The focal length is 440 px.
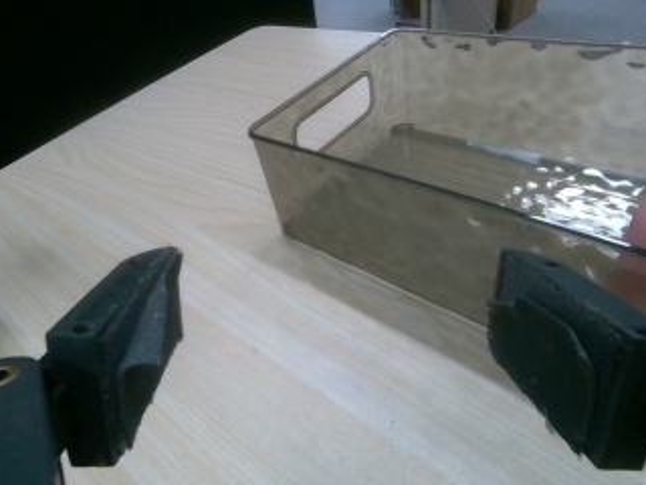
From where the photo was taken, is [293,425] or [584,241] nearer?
[584,241]

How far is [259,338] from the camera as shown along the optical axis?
234mm

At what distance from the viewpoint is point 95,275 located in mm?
292

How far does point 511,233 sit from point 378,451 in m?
0.10

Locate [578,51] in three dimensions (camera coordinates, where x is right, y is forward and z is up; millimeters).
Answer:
(145, 258, 109)

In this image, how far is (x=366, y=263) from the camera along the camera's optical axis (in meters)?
0.25

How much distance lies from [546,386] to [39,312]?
11.80 inches

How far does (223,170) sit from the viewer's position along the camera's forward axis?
363mm

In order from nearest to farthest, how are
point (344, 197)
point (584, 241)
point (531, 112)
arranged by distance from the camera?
point (584, 241), point (344, 197), point (531, 112)

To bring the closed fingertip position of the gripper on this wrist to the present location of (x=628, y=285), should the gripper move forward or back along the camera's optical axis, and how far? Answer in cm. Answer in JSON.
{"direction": "forward", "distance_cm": 3.7}

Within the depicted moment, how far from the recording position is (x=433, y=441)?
0.18 m

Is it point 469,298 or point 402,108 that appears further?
point 402,108

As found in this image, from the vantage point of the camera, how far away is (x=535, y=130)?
0.979ft

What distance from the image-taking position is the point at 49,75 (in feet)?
2.94

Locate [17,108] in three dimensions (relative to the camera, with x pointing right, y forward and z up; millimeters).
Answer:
(-626, 852, 275)

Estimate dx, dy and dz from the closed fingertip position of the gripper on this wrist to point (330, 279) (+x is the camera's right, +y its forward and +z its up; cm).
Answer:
(0.2, 14.3, -1.5)

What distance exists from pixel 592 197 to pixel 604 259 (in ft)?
0.47

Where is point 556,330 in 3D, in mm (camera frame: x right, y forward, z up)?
(41, 79, -15)

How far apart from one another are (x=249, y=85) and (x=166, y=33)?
832 mm

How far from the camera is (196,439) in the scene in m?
0.20

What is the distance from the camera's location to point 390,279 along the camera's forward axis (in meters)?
0.24

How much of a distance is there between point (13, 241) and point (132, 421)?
13.80 inches

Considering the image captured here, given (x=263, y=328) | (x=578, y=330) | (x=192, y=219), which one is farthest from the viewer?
(x=192, y=219)

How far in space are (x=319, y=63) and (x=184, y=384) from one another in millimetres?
394

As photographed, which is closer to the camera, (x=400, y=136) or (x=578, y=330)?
(x=578, y=330)

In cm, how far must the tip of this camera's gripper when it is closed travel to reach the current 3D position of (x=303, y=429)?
11.3

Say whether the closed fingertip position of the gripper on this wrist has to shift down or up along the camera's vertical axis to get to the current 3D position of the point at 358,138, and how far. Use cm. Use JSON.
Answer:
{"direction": "up", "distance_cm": 8.2}
